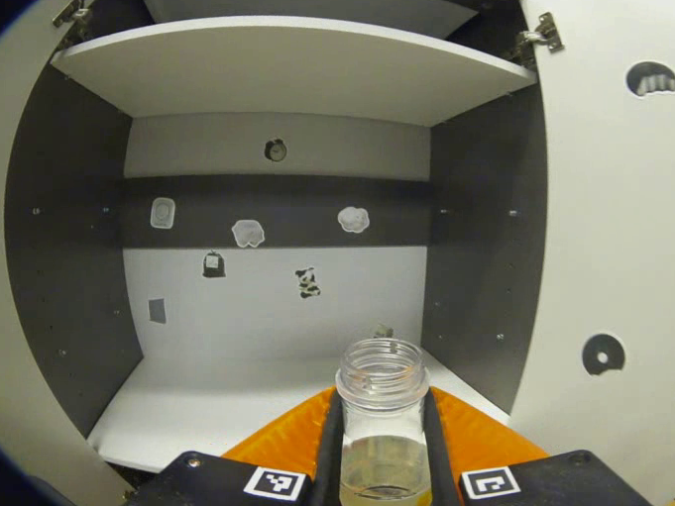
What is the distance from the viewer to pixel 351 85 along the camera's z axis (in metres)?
0.326

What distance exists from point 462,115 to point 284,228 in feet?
1.016

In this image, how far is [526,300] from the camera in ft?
0.874

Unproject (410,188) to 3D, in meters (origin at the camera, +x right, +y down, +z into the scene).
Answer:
(0.111, -0.113, 0.467)

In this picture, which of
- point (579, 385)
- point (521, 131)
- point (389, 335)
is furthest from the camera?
point (389, 335)

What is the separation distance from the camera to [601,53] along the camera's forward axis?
13.8cm

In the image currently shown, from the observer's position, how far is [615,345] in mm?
153

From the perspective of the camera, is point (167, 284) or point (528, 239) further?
point (167, 284)

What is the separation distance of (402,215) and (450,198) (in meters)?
0.082

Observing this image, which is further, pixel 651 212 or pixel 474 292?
pixel 474 292

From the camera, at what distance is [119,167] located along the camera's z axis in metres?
0.367

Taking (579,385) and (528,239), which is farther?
(528,239)

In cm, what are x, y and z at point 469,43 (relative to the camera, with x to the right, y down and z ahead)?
(17.0, -33.9, 32.3)

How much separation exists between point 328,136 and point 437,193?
19.1 cm

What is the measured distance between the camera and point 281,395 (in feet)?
1.222

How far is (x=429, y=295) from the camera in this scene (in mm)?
480

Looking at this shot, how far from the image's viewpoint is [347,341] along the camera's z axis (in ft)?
1.589

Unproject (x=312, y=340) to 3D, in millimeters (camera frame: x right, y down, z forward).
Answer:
(-41, 153, 474)

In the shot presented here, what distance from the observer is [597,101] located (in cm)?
16.1

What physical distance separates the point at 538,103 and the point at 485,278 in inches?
9.26

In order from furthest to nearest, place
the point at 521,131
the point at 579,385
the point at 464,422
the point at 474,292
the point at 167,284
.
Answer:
the point at 167,284
the point at 474,292
the point at 521,131
the point at 579,385
the point at 464,422

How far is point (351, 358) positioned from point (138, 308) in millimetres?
428

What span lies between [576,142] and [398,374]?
247 millimetres
